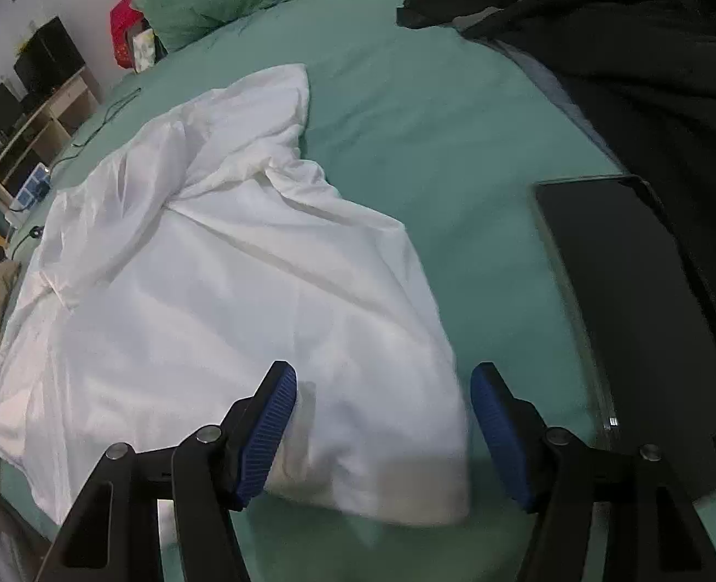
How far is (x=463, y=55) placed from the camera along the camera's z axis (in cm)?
24.1

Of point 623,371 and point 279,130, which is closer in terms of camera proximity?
point 623,371

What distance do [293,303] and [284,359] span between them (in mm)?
26

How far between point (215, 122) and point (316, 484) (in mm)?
290

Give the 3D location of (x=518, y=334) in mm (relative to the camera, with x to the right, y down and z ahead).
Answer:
(61, 17, 118)

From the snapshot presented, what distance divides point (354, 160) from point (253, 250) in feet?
0.270

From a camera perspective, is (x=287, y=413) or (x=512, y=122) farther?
(x=512, y=122)

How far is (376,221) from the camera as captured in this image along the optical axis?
0.524ft

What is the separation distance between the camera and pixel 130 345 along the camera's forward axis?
171mm

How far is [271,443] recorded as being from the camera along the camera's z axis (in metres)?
0.091

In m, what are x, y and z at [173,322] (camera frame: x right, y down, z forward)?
(-0.104, 0.018, 0.168)

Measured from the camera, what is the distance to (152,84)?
0.623 meters

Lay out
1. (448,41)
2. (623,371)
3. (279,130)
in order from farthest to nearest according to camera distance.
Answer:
(448,41) → (279,130) → (623,371)

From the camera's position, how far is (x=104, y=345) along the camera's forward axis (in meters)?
0.177

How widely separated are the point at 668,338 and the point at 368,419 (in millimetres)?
124

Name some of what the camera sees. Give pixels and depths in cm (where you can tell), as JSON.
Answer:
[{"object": "black tablet", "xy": [638, 315], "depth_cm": 9.8}, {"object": "dark jacket", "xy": [687, 58]}]

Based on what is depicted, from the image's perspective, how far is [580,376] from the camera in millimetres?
102

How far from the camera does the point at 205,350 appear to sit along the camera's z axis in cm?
15.3
